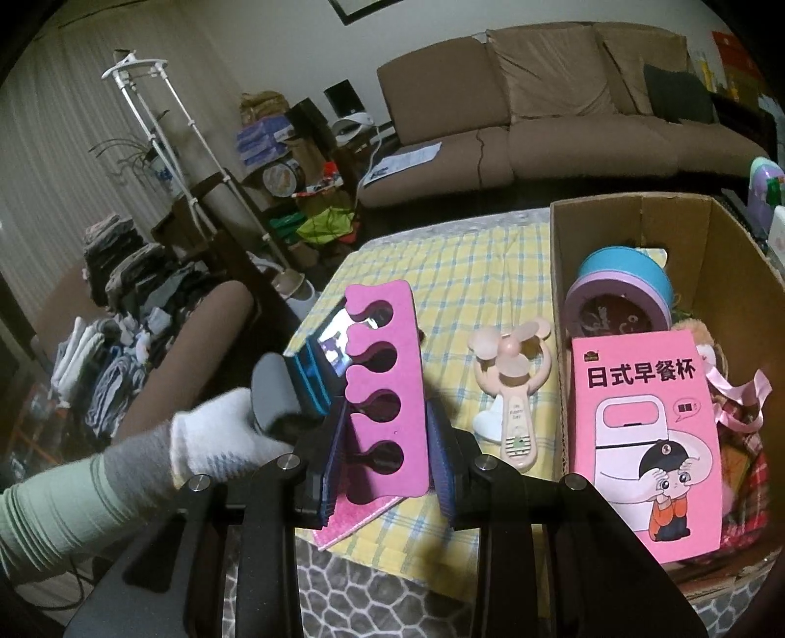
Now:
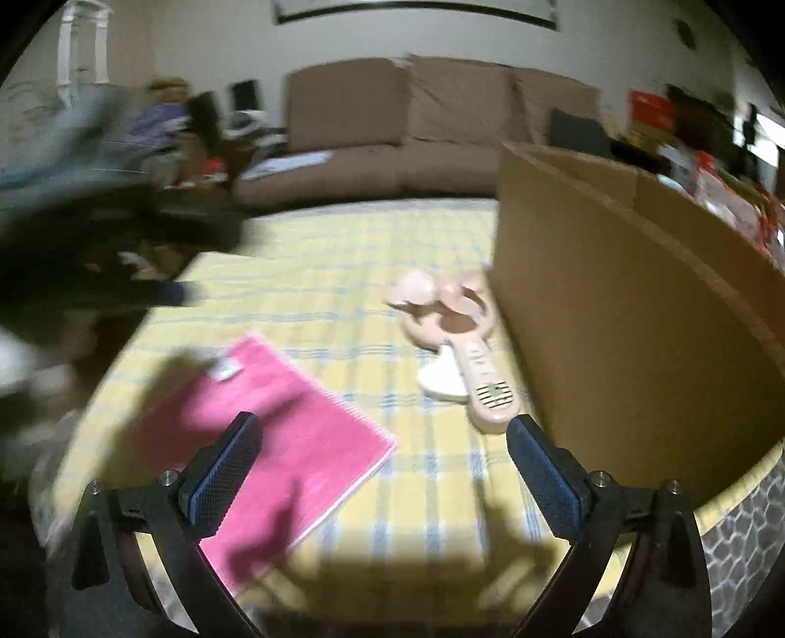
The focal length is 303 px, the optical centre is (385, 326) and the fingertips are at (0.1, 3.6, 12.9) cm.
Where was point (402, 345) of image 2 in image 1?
[471, 389]
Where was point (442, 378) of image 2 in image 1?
[488, 425]
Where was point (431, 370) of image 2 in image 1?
[483, 416]
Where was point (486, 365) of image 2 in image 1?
[520, 419]
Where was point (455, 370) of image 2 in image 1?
[500, 419]
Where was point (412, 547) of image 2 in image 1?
[433, 538]
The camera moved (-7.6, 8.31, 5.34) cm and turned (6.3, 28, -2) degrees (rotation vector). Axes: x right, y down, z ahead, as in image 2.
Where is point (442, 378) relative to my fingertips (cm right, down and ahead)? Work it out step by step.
In image 1: (488, 425)
Lens distortion: too large to triangulate
Depth: about 20.0 cm
Right of the camera = (x - centre x) * depth / focal length = (442 - 385) * 20.0 / 303 = 3.8 cm
Down from the camera = (y - centre y) * depth / focal length = (378 - 326) * 20.0 / 303 = 3.4 cm
From the fingertips = (right, down, depth) - fingertips = (3.8, 3.4, 20.0) - (0.1, 3.6, 12.9) = (3.7, -0.2, 7.1) cm
Between the fingers? no
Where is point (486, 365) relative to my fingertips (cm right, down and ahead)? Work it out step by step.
In image 1: (520, 419)
Lens distortion: too large to triangulate
Depth: about 19.6 cm
Right of the camera: about 6.8 cm
Down from the camera: about 2.6 cm
From the fingertips = (right, down, depth) - fingertips = (6.8, 2.6, 19.6) - (0.1, 3.6, 12.9) = (6.7, -1.0, 6.7) cm
Between the fingers? no
